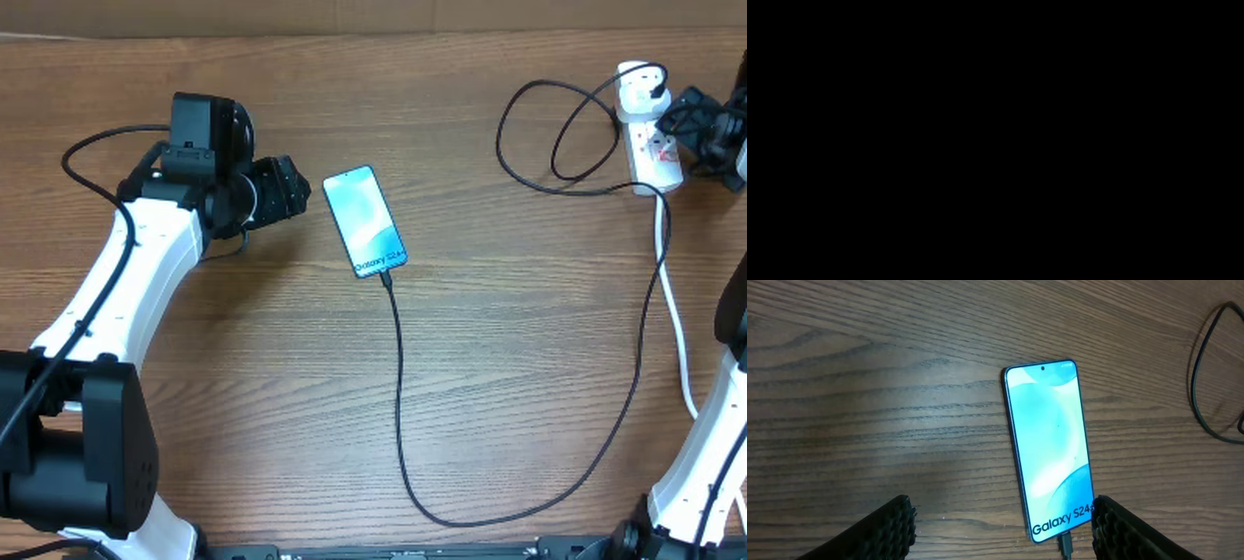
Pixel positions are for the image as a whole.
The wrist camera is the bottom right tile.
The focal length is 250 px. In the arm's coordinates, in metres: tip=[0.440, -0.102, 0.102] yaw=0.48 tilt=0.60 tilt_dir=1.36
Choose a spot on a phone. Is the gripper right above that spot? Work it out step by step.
Phone: at (1048, 447)
Going straight down, the gripper lands at: (936, 462)
Gap right in the image ≈ 0.098 m
Gap up in the image ≈ 0.010 m
Image right, in the arm's axes = (cos(yaw), sin(yaw)) = (cos(0.48), sin(0.48)) = (0.887, 0.462)
Image up, in the arm's axes = (-sin(yaw), cos(yaw)) = (-0.462, 0.887)
Move = gap right · image right + gap up · image up = 0.098 · (0.887, 0.462) + 0.010 · (-0.462, 0.887) = (0.082, 0.054) m
Goal = tip + move = (0.440, -0.102) + (0.082, 0.054) = (0.522, -0.048) m
Distance to move = √(0.082² + 0.054²) = 0.098 m
Lined up (within 0.02 m)? 0.098 ≥ 0.02, so no
